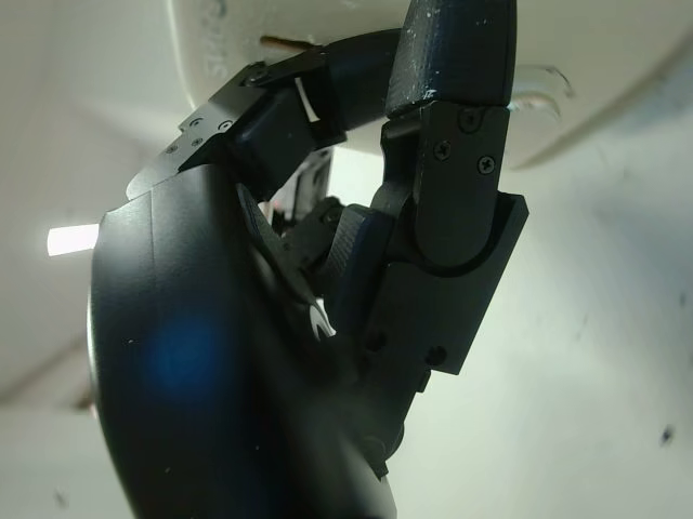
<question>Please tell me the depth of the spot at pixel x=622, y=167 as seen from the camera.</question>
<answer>9.6 cm.</answer>
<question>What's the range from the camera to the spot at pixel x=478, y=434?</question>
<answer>14.3 cm.</answer>
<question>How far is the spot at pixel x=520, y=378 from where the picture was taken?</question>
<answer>12.5 cm.</answer>
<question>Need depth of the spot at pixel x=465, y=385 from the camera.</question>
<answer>15.3 cm.</answer>
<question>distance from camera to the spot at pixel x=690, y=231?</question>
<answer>7.9 cm.</answer>
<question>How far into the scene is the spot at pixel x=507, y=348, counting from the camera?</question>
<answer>13.2 cm.</answer>
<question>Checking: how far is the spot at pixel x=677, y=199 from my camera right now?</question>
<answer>8.2 cm.</answer>
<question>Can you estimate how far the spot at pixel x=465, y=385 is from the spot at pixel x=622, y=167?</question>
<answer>10.9 cm.</answer>
